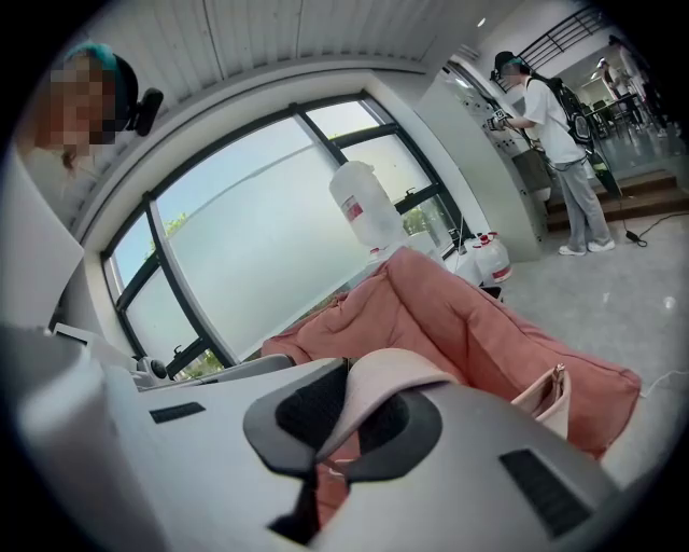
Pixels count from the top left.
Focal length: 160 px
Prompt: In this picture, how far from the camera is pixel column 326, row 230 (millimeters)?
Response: Approximately 1310 mm.

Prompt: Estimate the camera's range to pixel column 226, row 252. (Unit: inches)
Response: It's about 44.3 in away.

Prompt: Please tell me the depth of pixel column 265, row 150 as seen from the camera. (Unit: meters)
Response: Close to 1.180 m.

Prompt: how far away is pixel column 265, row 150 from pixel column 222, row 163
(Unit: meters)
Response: Approximately 0.426 m.

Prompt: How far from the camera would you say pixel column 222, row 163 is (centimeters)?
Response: Looks like 109.3 cm.

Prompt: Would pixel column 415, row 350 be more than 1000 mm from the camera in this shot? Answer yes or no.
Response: no

